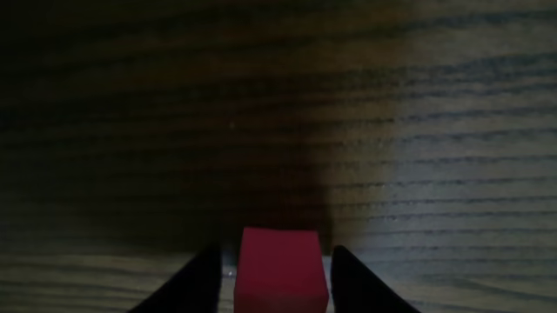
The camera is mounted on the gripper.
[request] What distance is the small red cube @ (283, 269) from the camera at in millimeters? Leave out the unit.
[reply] 80
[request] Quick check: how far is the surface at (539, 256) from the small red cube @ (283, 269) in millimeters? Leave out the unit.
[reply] 98
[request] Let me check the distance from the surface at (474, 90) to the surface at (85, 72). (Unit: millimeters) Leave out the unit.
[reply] 109
